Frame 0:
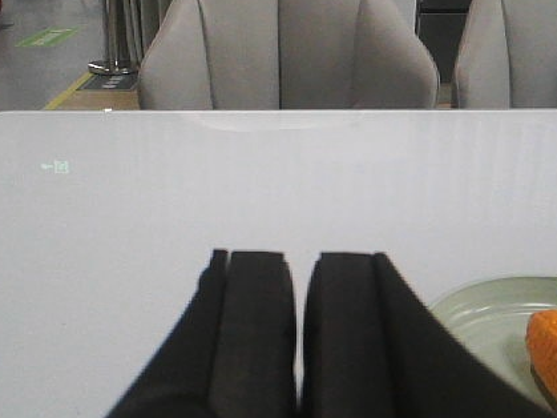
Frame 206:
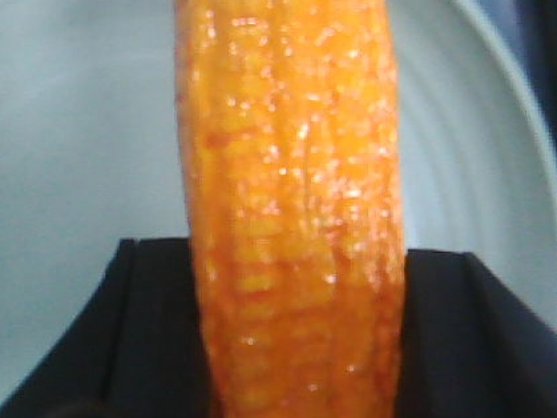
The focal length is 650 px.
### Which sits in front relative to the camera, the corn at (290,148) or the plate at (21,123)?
corn

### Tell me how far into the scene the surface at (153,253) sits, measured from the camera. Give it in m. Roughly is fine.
0.10

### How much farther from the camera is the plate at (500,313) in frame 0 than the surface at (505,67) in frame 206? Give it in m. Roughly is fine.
0.27

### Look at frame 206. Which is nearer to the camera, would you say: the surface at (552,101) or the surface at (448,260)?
surface at (448,260)

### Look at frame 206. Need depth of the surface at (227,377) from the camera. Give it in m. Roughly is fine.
0.09

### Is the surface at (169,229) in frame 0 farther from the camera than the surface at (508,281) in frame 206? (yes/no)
yes

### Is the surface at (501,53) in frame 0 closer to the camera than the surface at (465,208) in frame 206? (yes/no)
no

